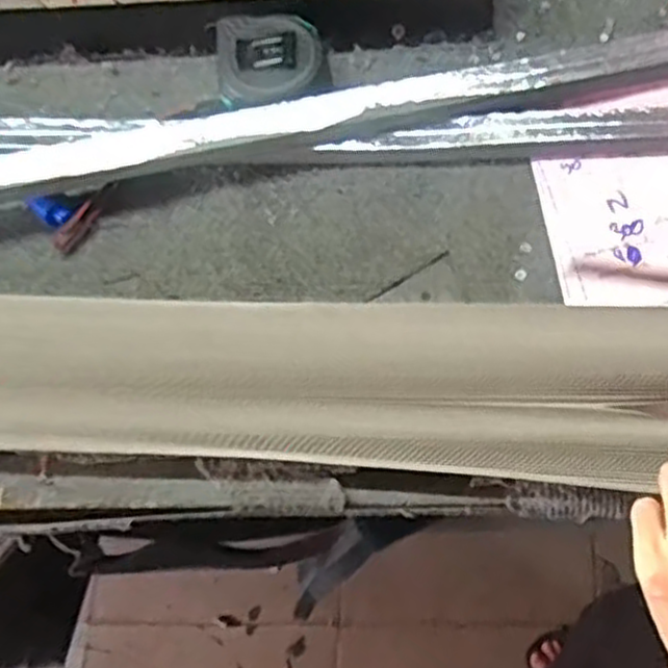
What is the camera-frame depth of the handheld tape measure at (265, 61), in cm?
47.5
